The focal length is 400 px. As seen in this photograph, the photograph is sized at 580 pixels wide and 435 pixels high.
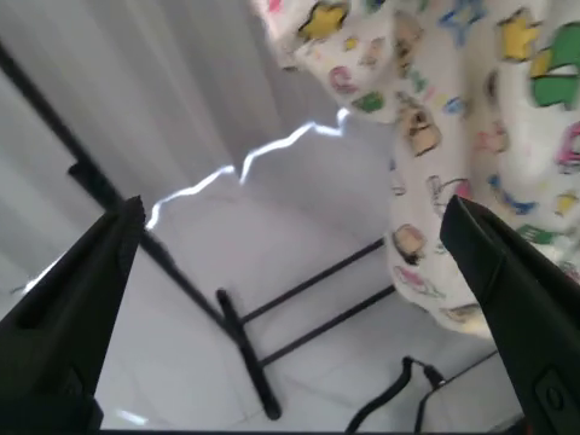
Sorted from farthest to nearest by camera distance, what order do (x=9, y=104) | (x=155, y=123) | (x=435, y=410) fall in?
(x=155, y=123) > (x=9, y=104) > (x=435, y=410)

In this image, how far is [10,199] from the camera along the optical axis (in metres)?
1.191

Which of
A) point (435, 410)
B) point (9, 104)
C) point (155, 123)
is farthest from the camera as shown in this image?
point (155, 123)

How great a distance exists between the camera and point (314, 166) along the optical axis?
146.8cm

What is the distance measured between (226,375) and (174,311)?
0.918ft

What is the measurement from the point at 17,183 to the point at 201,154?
60.8 cm

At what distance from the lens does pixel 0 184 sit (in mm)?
1144

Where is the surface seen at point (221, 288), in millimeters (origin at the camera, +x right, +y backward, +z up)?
(-218, -1238, -226)

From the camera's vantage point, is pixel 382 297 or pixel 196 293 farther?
pixel 382 297

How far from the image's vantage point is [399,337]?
3.388ft

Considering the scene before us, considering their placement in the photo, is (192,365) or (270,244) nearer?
(192,365)

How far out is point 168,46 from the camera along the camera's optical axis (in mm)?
1124

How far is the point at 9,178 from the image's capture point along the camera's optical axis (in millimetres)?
1143

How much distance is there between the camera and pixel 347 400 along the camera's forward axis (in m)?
0.968

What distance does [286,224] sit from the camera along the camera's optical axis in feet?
4.372

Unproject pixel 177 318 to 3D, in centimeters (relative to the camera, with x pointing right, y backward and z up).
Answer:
(-35.3, -120.2, -31.7)

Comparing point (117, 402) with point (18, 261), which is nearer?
point (117, 402)

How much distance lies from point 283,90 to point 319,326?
84.2cm

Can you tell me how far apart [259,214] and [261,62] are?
51.5 centimetres

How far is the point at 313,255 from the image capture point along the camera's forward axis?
1.241 metres

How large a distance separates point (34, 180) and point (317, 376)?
1044 millimetres

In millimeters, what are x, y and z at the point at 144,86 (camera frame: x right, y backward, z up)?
(-447, -1173, 402)

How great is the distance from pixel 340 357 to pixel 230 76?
3.058ft
